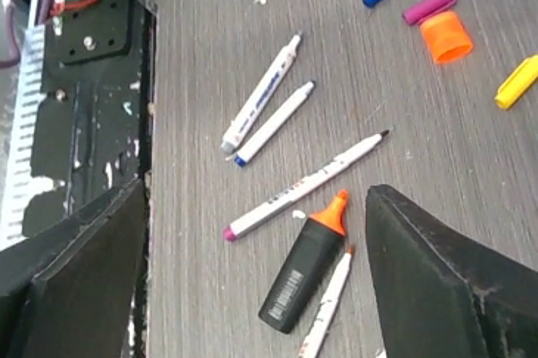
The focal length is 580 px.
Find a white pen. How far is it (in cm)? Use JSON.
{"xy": [245, 120], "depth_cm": 43.7}
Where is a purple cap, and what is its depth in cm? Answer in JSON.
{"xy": [441, 0], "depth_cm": 42.2}
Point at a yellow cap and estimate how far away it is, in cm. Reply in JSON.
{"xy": [532, 67], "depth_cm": 38.1}
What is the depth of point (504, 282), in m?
0.082
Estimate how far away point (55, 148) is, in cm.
49.1
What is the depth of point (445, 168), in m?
0.383
